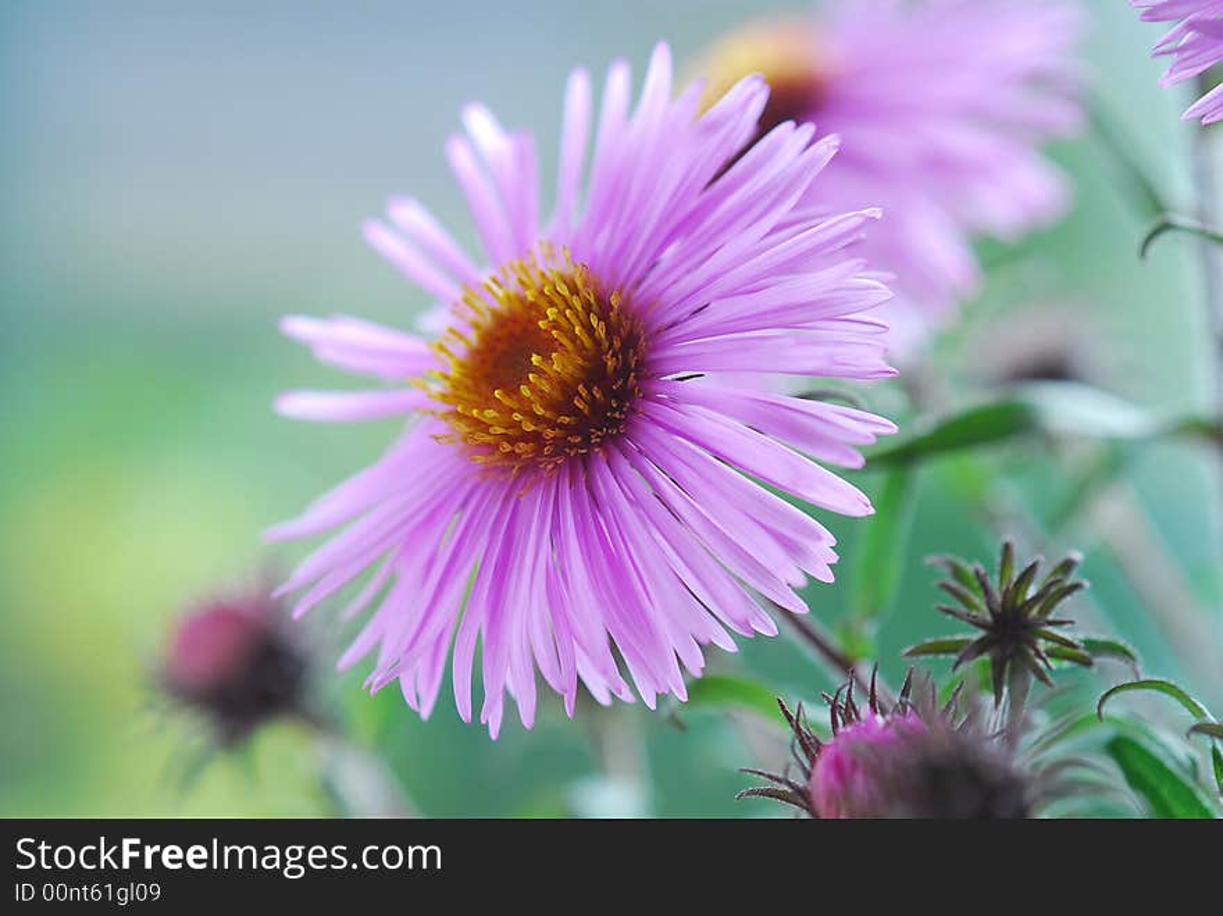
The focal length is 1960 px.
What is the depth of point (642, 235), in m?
0.119
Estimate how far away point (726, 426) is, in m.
0.110
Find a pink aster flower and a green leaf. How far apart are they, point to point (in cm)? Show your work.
Pink aster flower: at (599, 407), depth ≈ 12.0 cm
Green leaf: at (961, 432), depth ≈ 12.8 cm
Difference across the image ≈ 2.4 cm
Depth difference = 12.8 − 12.0 = 0.8 cm
Total distance = √(difference across the image² + depth difference²) = √(2.4² + 0.8²) = 2.5 cm
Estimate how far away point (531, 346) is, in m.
0.128
